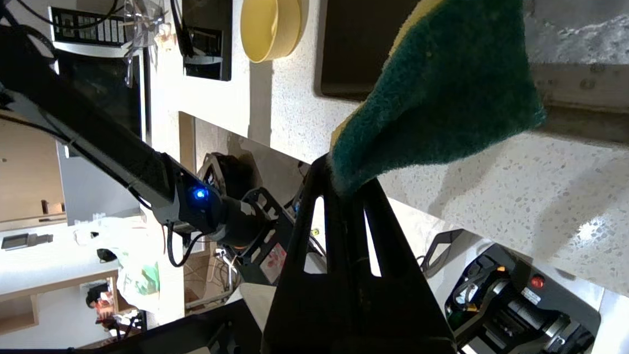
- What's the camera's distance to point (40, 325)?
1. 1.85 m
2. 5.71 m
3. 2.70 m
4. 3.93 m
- 4
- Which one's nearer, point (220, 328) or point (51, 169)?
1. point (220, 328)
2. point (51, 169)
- 1
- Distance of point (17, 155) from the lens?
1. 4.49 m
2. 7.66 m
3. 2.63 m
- 3
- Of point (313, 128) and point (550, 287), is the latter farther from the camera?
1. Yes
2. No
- 1
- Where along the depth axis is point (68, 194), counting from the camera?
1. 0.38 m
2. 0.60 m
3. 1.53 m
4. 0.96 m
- 3
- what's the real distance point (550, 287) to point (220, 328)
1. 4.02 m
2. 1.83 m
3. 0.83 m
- 3
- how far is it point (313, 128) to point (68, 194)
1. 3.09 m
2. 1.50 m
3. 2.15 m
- 2
